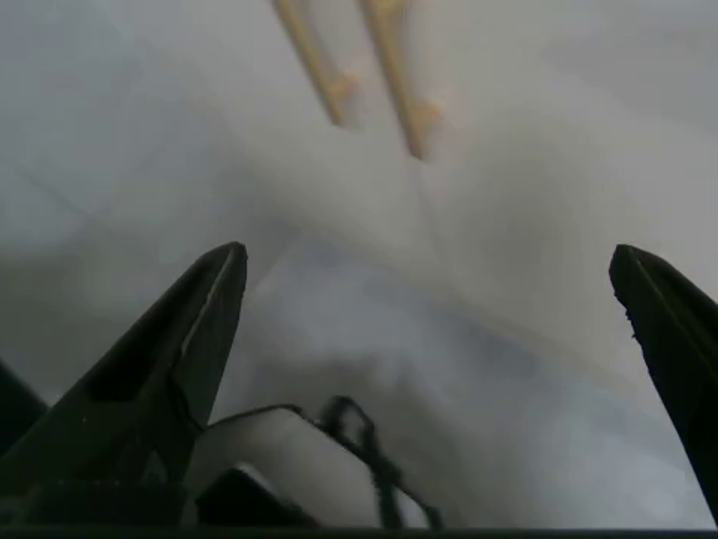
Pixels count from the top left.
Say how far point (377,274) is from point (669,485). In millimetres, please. approximately 614 millimetres
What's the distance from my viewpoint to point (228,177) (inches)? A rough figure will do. approximately 36 inches
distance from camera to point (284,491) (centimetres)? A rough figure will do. approximately 68 centimetres
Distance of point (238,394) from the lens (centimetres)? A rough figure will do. approximately 107 centimetres
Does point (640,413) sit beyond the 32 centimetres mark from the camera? yes
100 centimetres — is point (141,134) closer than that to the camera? yes
